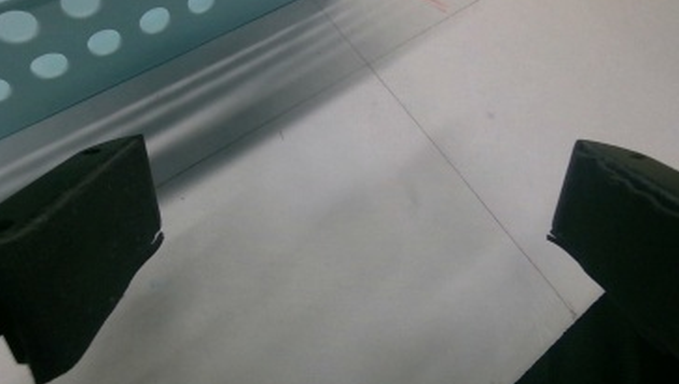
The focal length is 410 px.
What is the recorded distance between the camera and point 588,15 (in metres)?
0.172

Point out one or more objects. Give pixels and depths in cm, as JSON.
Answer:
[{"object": "white table", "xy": [353, 245], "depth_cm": 12.6}]

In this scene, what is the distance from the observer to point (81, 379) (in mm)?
104

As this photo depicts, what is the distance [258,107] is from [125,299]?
2.81 inches

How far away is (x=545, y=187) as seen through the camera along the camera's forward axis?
0.143m

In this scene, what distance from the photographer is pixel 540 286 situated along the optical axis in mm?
131

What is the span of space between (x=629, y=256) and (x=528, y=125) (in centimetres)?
8.9

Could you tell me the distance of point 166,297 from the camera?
0.371 ft

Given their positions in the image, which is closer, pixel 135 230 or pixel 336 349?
pixel 135 230

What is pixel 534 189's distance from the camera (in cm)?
14.2

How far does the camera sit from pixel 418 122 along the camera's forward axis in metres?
0.143

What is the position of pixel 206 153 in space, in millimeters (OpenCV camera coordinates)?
(-43, -12, 128)

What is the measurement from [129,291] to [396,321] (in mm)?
77

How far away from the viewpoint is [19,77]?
0.099m

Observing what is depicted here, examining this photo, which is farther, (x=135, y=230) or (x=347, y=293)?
(x=347, y=293)

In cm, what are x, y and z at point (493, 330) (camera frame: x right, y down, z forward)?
(4.7, 4.2, 12.5)

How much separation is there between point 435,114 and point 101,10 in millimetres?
106

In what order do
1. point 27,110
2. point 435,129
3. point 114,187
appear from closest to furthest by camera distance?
point 114,187
point 27,110
point 435,129
